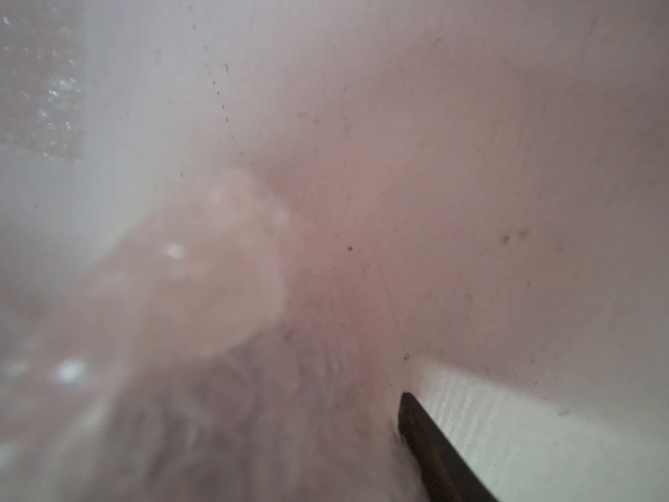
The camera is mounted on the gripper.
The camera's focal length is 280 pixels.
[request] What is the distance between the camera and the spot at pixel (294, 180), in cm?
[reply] 11 cm
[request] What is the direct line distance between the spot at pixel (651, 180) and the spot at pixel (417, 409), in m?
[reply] 0.10 m
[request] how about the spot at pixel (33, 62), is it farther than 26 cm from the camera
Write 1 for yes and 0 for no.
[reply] 0
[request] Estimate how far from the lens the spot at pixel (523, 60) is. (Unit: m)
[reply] 0.09 m
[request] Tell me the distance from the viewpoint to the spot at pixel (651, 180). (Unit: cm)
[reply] 9 cm
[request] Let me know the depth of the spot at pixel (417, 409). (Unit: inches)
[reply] 3 in
